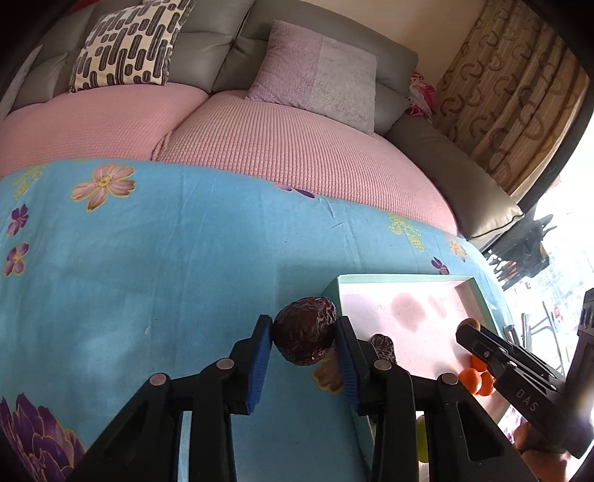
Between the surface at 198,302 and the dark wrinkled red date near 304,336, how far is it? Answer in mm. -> Roughly 95 mm in a straight line.
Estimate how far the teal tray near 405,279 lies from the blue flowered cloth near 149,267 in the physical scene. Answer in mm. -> They're about 250 mm apart.
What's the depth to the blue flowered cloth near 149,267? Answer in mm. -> The blue flowered cloth near 149,267 sits about 155 mm away.
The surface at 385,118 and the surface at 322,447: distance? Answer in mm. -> I get 988 mm.
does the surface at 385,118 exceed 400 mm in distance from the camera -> yes
